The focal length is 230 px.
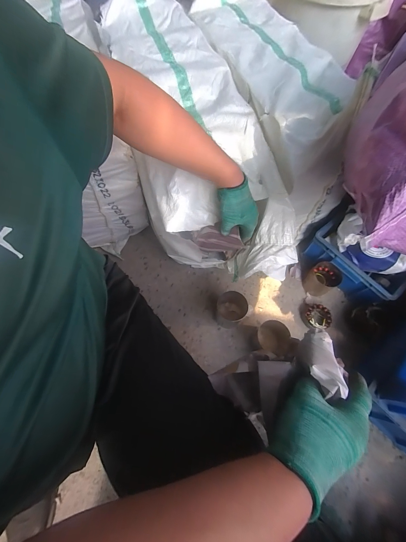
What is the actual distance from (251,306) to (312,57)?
2.363ft

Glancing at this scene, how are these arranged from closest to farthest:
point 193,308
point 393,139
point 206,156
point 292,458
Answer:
1. point 292,458
2. point 393,139
3. point 206,156
4. point 193,308

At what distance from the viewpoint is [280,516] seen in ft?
0.596

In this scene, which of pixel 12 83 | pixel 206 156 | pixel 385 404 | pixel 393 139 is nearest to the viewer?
pixel 12 83

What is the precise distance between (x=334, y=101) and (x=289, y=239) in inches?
12.26

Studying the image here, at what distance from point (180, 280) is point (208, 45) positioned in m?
0.684

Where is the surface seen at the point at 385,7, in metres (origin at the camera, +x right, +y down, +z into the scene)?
(0.567, -0.817, 0.707)

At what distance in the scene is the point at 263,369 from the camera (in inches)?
12.35

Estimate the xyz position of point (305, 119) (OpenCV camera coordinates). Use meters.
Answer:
(0.226, -0.332, 0.502)

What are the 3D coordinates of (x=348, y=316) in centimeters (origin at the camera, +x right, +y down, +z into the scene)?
(49.1, 15.3, 76.6)

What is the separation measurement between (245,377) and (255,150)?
0.497 m

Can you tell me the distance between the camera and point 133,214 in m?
0.774

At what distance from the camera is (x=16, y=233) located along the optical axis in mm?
172

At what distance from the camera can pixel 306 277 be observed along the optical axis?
2.606 feet

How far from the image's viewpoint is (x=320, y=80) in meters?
0.550

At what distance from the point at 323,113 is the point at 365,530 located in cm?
100.8

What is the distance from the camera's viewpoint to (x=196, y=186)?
0.517 meters

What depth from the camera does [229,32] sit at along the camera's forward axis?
0.631 metres

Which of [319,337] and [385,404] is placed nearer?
[319,337]

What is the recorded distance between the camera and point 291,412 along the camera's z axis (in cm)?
25.1

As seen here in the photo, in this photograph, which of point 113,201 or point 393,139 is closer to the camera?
point 393,139

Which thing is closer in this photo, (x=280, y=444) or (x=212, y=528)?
(x=212, y=528)
